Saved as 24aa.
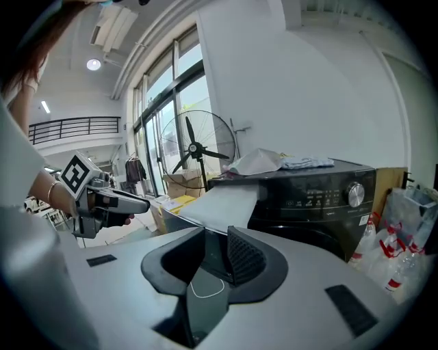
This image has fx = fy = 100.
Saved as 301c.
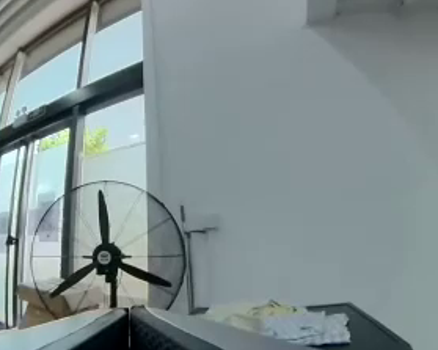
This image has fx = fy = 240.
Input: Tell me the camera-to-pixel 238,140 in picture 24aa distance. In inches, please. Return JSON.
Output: {"estimate_in": 40.7}
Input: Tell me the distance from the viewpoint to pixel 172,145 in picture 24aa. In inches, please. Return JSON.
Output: {"estimate_in": 80.7}
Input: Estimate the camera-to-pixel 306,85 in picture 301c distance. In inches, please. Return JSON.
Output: {"estimate_in": 53.7}
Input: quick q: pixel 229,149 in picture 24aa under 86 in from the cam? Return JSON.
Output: {"estimate": true}
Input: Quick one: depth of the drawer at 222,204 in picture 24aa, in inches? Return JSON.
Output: {"estimate_in": 10.9}
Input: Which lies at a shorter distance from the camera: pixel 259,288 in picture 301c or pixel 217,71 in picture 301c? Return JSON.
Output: {"estimate": "pixel 259,288 in picture 301c"}
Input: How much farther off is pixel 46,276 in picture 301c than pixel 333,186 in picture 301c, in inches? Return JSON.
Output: {"estimate_in": 17.9}
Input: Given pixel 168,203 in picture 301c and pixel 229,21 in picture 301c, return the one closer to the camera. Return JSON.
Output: {"estimate": "pixel 168,203 in picture 301c"}
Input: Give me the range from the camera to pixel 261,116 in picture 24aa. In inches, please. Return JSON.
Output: {"estimate_in": 33.9}
